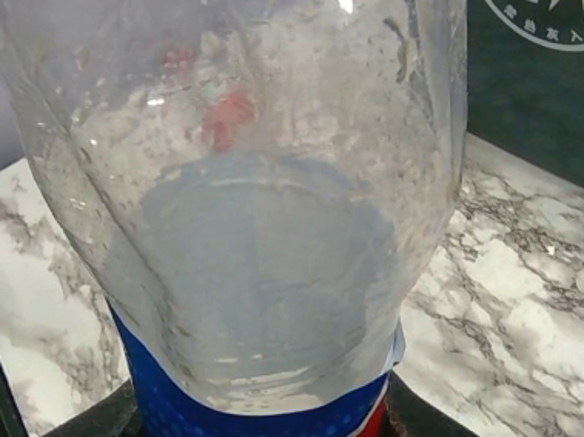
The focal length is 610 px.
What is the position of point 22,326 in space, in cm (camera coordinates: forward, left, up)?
(51.5, 23.3, -9.4)

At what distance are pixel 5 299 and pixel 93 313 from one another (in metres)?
0.097

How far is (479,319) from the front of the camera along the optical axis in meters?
0.425

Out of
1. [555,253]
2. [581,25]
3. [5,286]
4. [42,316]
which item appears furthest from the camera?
[5,286]

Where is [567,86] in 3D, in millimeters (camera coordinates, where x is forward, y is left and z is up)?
(419, -188, 89)

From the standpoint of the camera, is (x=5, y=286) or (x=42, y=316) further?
(x=5, y=286)

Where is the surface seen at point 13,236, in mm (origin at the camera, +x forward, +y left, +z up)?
(596, 274, -18)

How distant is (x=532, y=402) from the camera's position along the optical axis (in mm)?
377

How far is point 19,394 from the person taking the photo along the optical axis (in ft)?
1.538

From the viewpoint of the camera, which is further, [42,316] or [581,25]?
[42,316]

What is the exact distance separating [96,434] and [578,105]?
41.9 cm

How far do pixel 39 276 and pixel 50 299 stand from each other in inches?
1.29

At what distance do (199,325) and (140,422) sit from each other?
0.134 ft

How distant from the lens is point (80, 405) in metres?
0.450

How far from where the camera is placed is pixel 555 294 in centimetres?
42.5

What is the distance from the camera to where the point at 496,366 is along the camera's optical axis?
1.308ft

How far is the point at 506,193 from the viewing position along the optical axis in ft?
1.627

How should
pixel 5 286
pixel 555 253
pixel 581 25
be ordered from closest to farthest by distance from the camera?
pixel 581 25 → pixel 555 253 → pixel 5 286

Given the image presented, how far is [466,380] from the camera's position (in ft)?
1.302

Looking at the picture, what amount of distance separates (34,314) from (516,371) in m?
0.397

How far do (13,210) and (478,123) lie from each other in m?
0.461

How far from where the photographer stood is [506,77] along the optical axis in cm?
46.0
